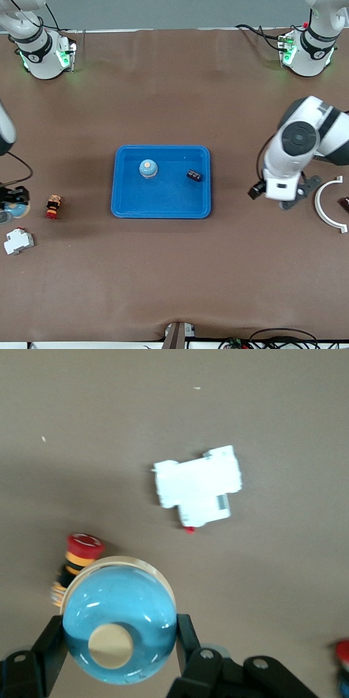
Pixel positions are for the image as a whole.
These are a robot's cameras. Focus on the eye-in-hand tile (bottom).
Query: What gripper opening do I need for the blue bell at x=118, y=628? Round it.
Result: 6 cm
